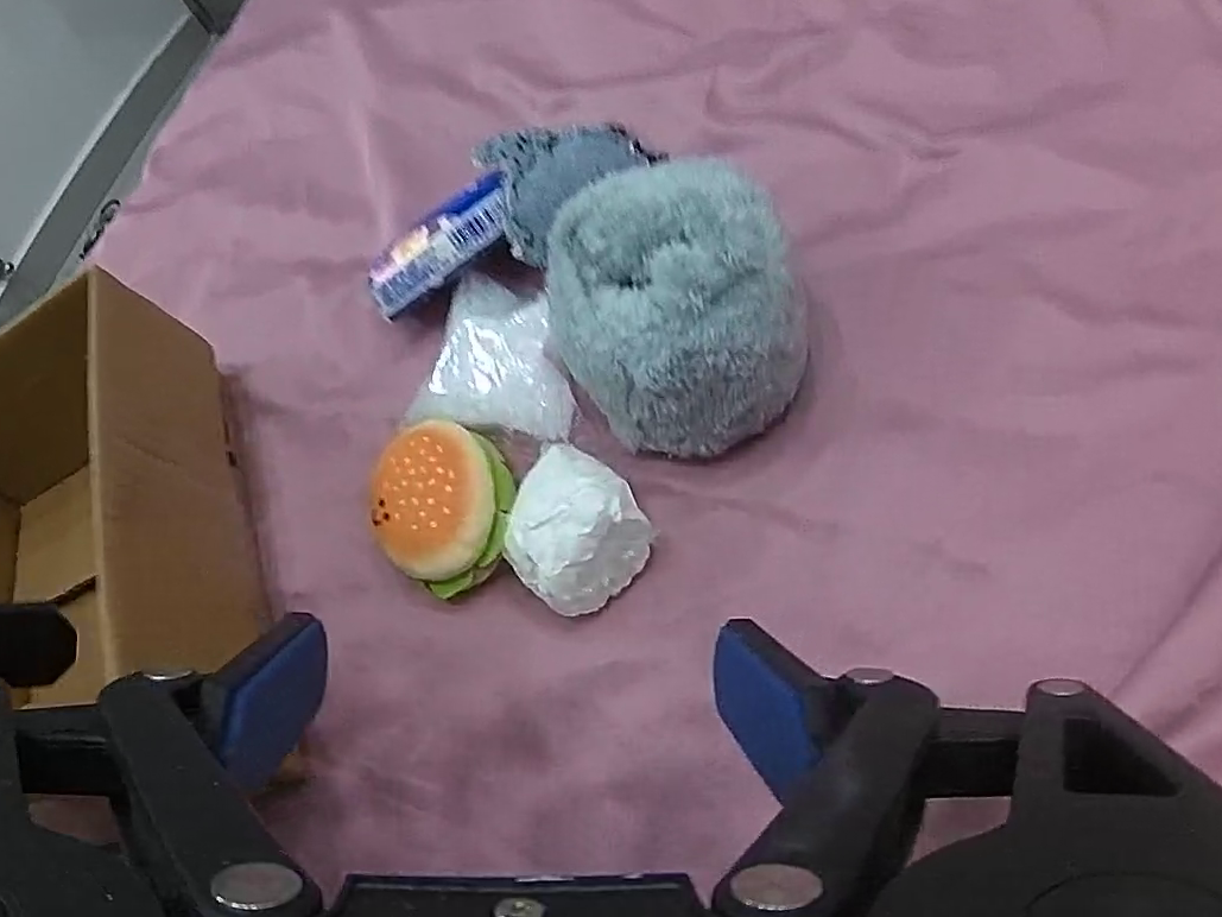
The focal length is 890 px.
1. When the blue tissue pack at (469, 221) is pulled away from the fluffy grey plush at (681, 317), which side of the blue tissue pack at (469, 221) goes first, left or right?
left
2. Which side of the fluffy grey plush at (681, 317) would I tap, right or left as seen in the image, to move it closer to the blue tissue pack at (469, 221)?
right
3. Ranking the objects by how close they appear to the image's bottom edge, closest first, does the fluffy grey plush at (681, 317) rank above the smaller grey plush at (542, 162)?
yes
